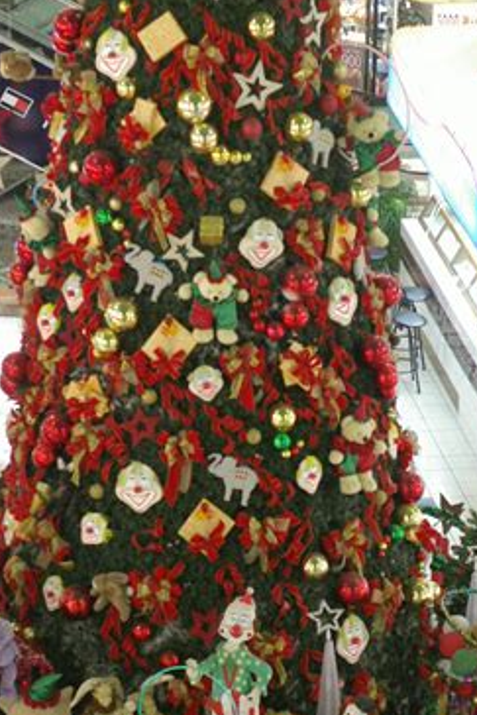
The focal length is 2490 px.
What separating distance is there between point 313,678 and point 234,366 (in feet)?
5.35

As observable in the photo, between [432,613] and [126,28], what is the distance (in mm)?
3594

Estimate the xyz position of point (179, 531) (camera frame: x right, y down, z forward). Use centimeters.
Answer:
(-27, 80, 1145)

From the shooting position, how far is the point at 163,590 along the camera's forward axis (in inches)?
455

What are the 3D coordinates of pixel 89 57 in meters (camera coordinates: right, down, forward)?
(-0.67, -1.34, 11.18)

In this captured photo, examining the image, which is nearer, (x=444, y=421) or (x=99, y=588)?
(x=99, y=588)

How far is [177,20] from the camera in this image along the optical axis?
10.9 meters

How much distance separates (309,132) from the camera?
11037 millimetres

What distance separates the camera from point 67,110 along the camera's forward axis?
11.3 m

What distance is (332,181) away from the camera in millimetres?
11309

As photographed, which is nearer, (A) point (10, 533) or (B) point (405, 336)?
(A) point (10, 533)

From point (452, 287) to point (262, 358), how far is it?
7208mm

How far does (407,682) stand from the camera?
40.6 feet

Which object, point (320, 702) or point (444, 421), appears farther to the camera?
point (444, 421)

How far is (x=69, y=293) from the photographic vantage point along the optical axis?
37.4 feet

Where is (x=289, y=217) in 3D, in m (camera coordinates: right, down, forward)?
(0.23, -0.63, 11.16)

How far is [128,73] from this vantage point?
1099 cm

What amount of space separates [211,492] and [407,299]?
7198mm

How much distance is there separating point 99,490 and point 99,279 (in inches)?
40.0

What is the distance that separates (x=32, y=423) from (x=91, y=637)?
3.47 feet

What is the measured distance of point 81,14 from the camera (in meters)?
11.3
